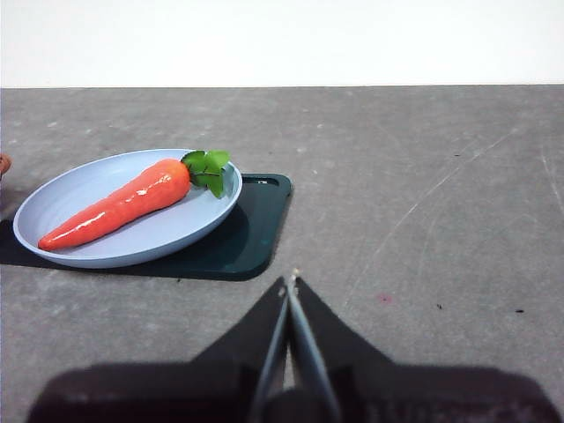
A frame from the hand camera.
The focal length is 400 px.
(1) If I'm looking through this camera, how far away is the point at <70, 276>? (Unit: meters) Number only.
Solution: 0.325
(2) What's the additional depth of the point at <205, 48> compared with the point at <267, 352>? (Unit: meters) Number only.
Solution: 0.644
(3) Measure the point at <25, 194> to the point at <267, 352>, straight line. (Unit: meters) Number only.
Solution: 0.463
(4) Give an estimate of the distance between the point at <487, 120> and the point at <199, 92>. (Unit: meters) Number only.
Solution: 0.485
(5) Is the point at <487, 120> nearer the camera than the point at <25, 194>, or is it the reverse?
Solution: point at <25, 194>
